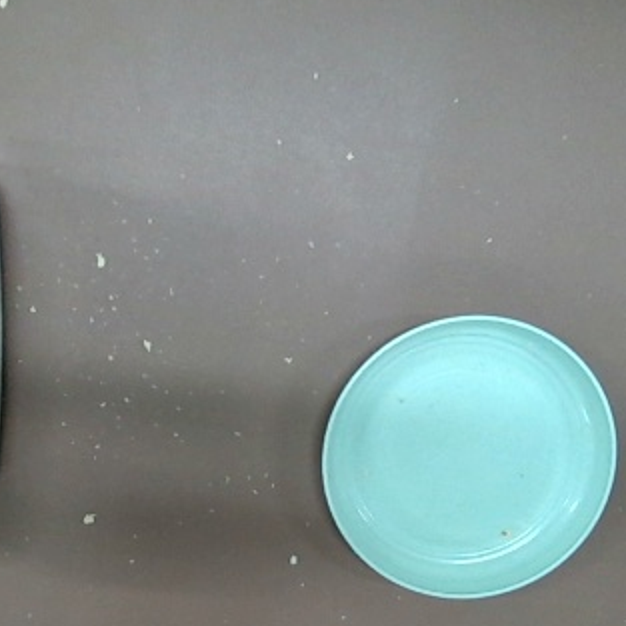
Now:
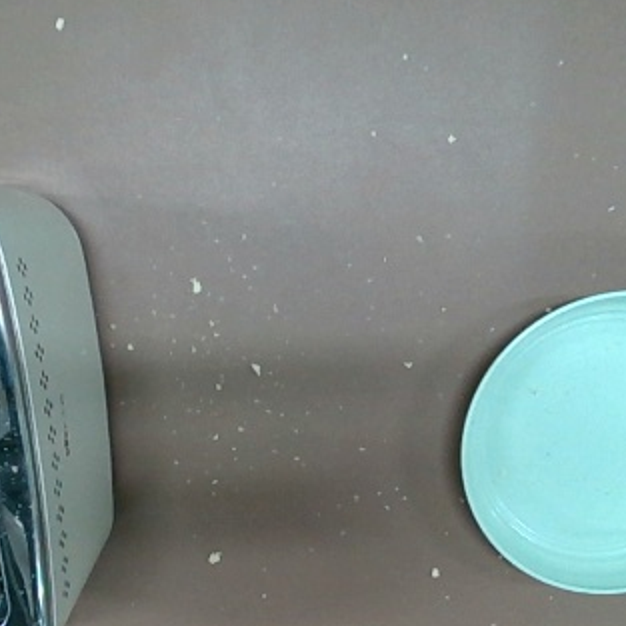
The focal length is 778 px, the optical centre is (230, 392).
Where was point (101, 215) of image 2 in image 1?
[20, 183]
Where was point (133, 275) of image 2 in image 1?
[43, 242]
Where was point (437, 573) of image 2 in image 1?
[295, 560]
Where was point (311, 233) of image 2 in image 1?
[212, 225]
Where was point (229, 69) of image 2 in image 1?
[153, 64]
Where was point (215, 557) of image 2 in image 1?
[89, 518]
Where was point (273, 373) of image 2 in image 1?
[162, 351]
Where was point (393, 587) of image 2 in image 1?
[253, 568]
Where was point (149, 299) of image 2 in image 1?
[55, 267]
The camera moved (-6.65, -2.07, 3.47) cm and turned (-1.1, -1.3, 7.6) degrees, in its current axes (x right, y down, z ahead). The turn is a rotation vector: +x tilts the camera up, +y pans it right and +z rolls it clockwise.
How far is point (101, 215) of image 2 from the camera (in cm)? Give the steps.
In image 1: (20, 183)
Lens distortion: small
Corrected for the turn = (20, 183) rotated by (1.1, 1.3, -7.6) degrees = (11, 197)
Parallax in x = 11 - 101 = -90 px
Pixels from centre = 11 - 230 = -219 px
Depth = (focal length · move right - pixels from centre · move ahead) / parallax = (778 · (-6.65) - (-219) · 3.47) / (-90) = (-5173.7 - (-759.93)) / (-90) = -4413.77 / (-90) = 49.0 cm
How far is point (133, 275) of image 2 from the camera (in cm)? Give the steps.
In image 1: (43, 242)
Lens distortion: small
Corrected for the turn = (43, 242) rotated by (1.1, 1.3, -7.6) degrees = (42, 252)
Parallax in x = 42 - 133 = -91 px
Pixels from centre = 42 - 230 = -188 px
Depth = (focal length · move right - pixels from centre · move ahead) / parallax = (778 · (-6.65) - (-188) · 3.47) / (-91) = (-5173.7 - (-652.36)) / (-91) = -4521.34 / (-91) = 49.7 cm
